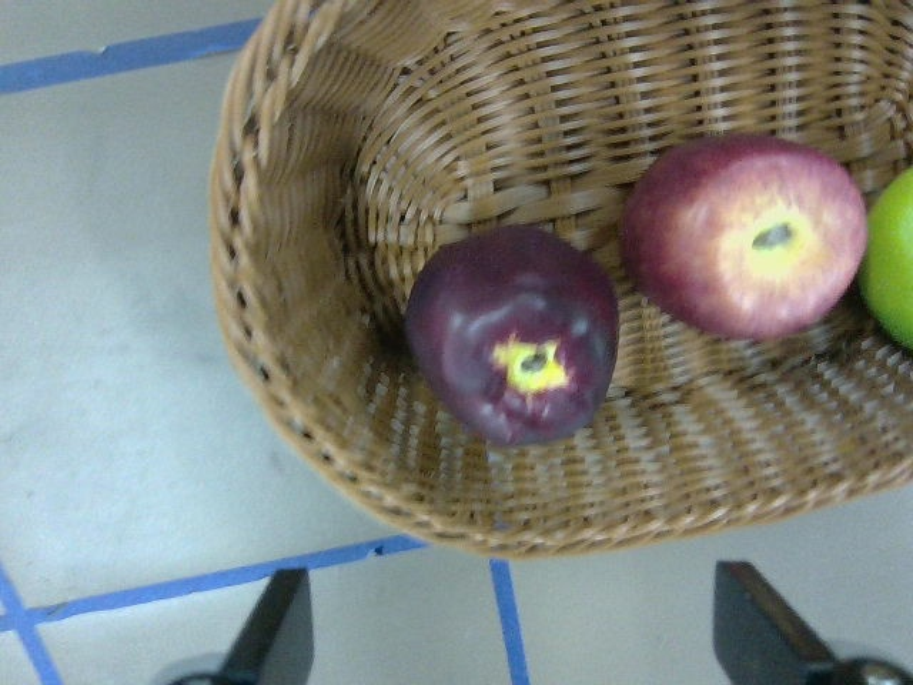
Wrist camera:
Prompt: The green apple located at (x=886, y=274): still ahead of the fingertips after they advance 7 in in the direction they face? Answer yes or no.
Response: No.

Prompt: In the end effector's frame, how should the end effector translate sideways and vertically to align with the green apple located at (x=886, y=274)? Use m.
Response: Right by 0.151 m, up by 0.073 m.

